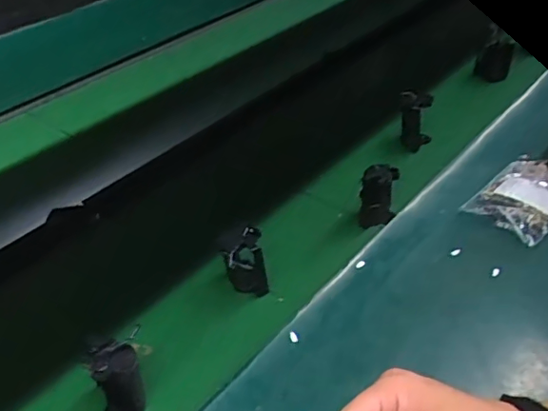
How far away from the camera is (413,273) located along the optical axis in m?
0.588

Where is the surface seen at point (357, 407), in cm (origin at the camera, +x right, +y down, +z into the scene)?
(5.7, 13.8, 37.8)

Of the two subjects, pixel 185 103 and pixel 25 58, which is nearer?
pixel 185 103

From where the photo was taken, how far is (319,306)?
0.542 m

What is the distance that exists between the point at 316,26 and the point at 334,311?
0.612 metres

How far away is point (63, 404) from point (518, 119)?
614mm

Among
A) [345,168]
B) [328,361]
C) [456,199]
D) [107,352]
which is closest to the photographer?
[107,352]

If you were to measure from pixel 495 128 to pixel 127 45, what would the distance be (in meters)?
0.869

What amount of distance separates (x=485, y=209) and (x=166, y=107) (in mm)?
554

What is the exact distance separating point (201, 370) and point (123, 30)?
0.904 metres

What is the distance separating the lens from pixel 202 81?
930mm

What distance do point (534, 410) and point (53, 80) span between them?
4.152 ft

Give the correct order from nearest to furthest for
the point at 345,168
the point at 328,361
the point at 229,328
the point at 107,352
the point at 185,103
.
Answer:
the point at 107,352
the point at 328,361
the point at 229,328
the point at 345,168
the point at 185,103

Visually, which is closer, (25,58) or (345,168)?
(345,168)

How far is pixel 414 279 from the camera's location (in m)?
0.583

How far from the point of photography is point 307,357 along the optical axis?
20.06 inches

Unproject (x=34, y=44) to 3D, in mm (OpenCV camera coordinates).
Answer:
(-525, -354, 1218)

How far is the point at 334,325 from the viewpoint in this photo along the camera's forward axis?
0.535 metres

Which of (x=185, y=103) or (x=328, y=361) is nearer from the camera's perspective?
(x=328, y=361)

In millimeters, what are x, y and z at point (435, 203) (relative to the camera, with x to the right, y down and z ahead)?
(188, -3, 648)

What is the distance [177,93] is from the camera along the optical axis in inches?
36.51

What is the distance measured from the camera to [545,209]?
0.633 m

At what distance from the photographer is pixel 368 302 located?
1.827 ft
